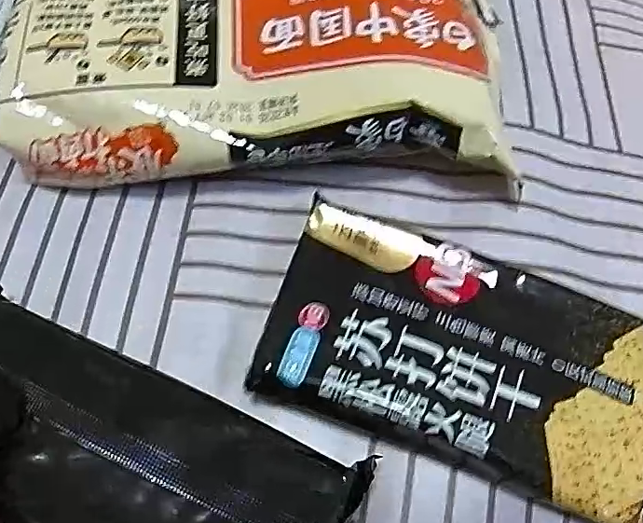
From this vantage point, how far off is point (510, 237)? Answer in mm. Roughly is fine. Format: JSON
Answer:
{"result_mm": 197}
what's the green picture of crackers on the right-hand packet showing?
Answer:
the crackers are yellowish, not green
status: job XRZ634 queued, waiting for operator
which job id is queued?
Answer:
the queued job is XRZ634.
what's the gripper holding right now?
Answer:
no gripper is visible in the photo, and nothing is seen being held.
Work out which of the large cream noodle bag seen at (252, 35) and the plain black snack packet seen at (168, 483) is closer to the camera. Format: JSON
Answer:
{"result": "plain black snack packet"}
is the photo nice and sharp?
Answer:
not really, it's a bit soft and grainy, with shiny glare on the wrappers.
